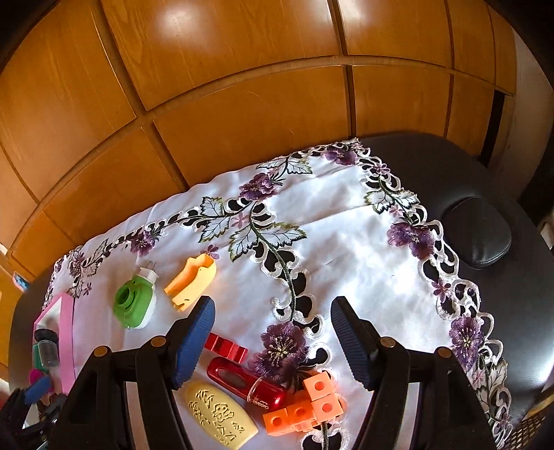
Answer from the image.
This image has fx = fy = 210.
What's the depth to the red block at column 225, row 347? 15.8 cm
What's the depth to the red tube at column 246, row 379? 14.4 cm
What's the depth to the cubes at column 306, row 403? 12.6 cm
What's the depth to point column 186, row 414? 14.3 cm
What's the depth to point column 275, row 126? 36.0 cm
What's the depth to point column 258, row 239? 25.3 cm
